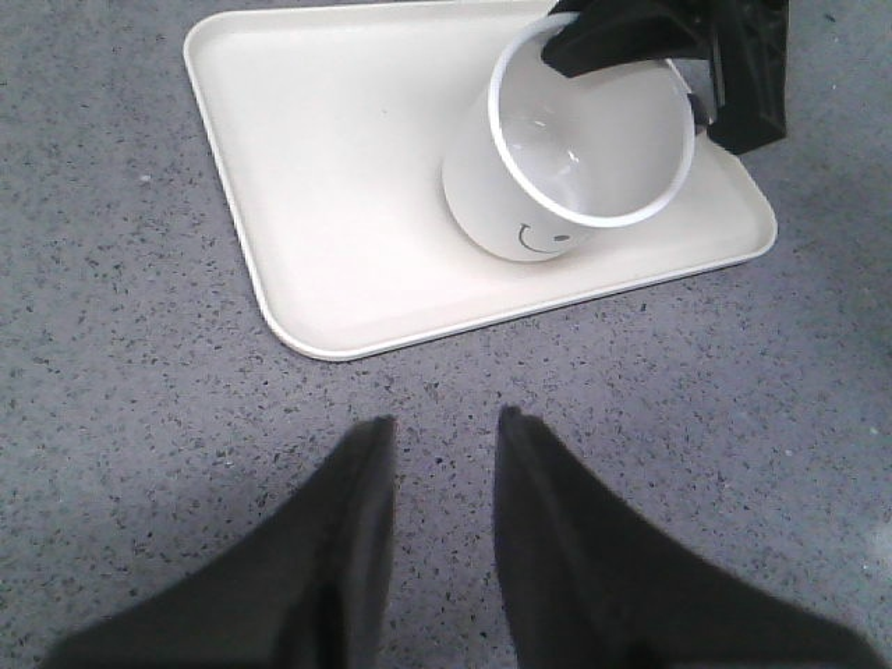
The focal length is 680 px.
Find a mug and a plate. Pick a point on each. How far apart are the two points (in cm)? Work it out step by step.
Mug: pixel (570, 145), depth ≈ 35.5 cm
Plate: pixel (336, 180), depth ≈ 35.7 cm
Gap across the image ≈ 12.3 cm
Depth gap = 35.7 - 35.5 = 0.2 cm
Straight-line distance = √(gap across the image² + depth gap²) = √(12.3² + 0.2²) = 12.3 cm
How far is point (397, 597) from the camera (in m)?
0.27
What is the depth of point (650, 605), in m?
0.06
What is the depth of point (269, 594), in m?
0.07
